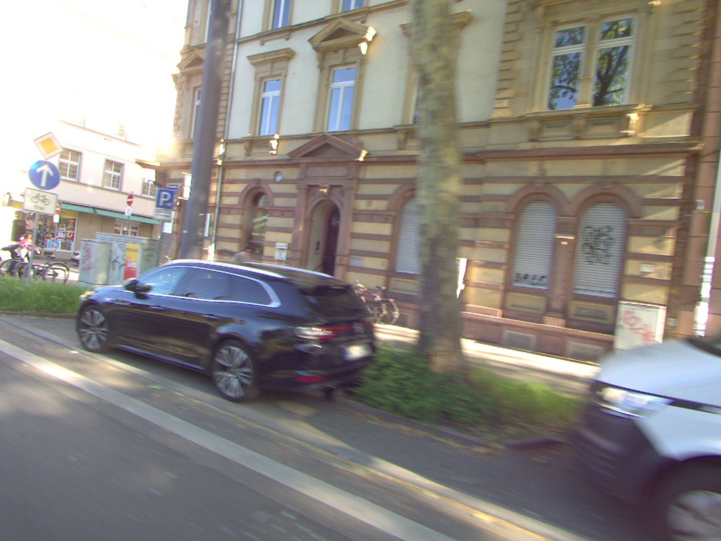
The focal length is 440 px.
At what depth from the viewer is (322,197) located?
48.1 feet

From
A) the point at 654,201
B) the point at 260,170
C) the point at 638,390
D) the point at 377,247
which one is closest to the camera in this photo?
the point at 638,390

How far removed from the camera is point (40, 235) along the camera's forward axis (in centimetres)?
2746

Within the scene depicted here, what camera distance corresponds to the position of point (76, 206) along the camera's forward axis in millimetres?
28616

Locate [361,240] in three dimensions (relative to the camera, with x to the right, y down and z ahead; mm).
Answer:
(43, -899, 13796)

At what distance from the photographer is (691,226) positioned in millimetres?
9445

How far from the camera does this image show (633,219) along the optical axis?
388 inches

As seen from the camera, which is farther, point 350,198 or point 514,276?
point 350,198

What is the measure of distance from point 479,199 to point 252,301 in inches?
332

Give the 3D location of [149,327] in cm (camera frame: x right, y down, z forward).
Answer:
(-268, 69, 561)

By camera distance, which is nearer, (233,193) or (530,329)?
(530,329)

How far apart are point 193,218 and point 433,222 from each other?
5892 mm

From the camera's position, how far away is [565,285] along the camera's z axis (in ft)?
34.7

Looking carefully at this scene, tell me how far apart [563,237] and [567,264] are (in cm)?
63

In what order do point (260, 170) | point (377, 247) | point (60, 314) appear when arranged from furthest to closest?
point (260, 170)
point (377, 247)
point (60, 314)

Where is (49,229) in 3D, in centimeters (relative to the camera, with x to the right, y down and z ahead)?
(-1960, -246, 2803)

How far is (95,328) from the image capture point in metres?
6.27

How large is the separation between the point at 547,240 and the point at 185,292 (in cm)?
894

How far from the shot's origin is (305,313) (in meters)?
4.65

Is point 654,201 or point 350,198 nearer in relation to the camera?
point 654,201

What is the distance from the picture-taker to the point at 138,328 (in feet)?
18.7

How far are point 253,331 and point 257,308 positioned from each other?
27 cm

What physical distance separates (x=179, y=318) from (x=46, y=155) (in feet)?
20.9
